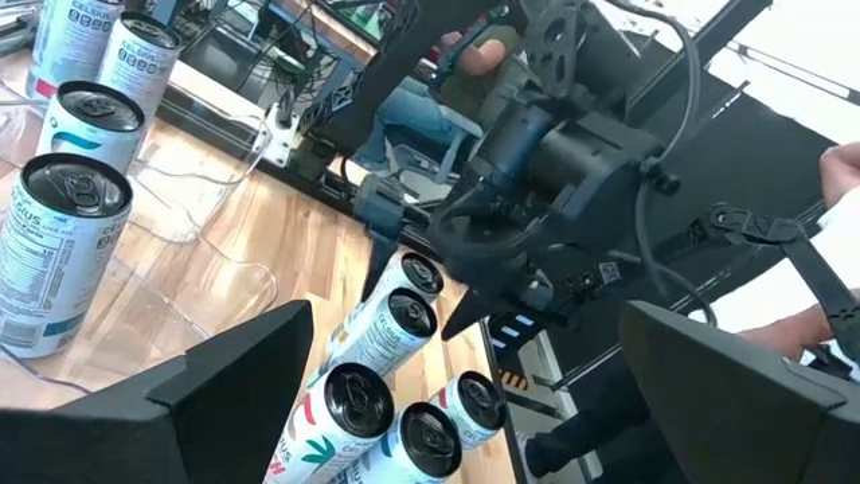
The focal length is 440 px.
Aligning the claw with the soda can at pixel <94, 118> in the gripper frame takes 251 millimetres to the left and 35 millimetres up.
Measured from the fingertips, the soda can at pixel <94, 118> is 337 millimetres away.
